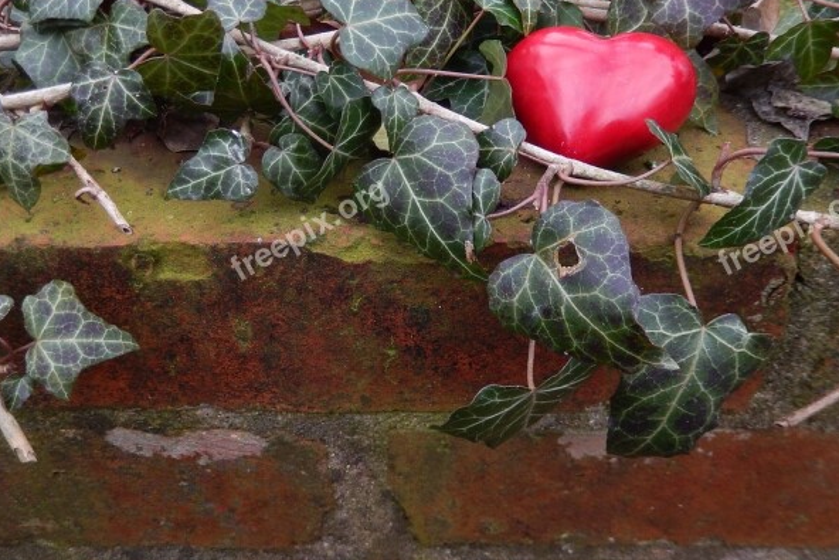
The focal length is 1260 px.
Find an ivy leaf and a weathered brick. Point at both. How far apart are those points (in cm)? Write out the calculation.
Ivy leaf: pixel (576, 289), depth ≈ 32.6 cm
Weathered brick: pixel (275, 306), depth ≈ 36.5 cm
Difference across the image ≈ 8.0 cm
Depth difference = 36.5 − 32.6 = 3.9 cm
Distance = √(difference across the image² + depth difference²) = √(8.0² + 3.9²) = 8.9 cm
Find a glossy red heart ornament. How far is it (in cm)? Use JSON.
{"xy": [598, 91], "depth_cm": 35.4}
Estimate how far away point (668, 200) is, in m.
0.363
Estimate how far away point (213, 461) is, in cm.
40.7
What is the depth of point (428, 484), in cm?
41.4
